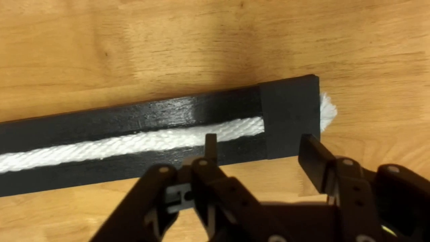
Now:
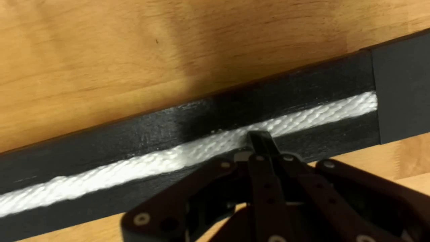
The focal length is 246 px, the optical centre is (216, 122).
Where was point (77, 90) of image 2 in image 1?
[38, 84]
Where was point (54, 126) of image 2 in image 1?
[14, 111]
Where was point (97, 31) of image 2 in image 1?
[60, 40]
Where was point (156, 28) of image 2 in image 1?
[106, 44]
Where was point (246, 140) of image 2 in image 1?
moved
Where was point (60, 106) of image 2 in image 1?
[22, 95]
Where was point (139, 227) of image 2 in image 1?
on the gripper
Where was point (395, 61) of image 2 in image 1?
[272, 91]
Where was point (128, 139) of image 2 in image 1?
[64, 125]
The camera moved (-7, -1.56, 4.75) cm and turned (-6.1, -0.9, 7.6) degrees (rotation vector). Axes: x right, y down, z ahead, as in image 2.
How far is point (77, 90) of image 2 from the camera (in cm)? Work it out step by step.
In image 1: (38, 84)
Lens distortion: small
Without the rotation = (38, 84) rotated by (6.1, 0.9, -7.6) degrees = (36, 81)
Shift in x = 36 − 77 = -41 px
Pixels from centre = 36 − 216 = -180 px
Depth = (focal length × move right − pixels from centre × move ahead) / shift = (246 × (-7) − (-180) × 4.75) / (-41) = (-1722 − (-855)) / (-41) = -867 / (-41) = 21.1 cm
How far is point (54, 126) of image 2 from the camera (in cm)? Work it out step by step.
In image 1: (14, 111)
Lens distortion: small
Without the rotation = (14, 111) rotated by (6.1, 0.9, -7.6) degrees = (18, 111)
Shift in x = 18 − 54 = -36 px
Pixels from centre = 18 − 216 = -198 px
Depth = (focal length × move right − pixels from centre × move ahead) / shift = (246 × (-7) − (-198) × 4.75) / (-36) = (-1722 − (-940.5)) / (-36) = -781.5 / (-36) = 21.7 cm
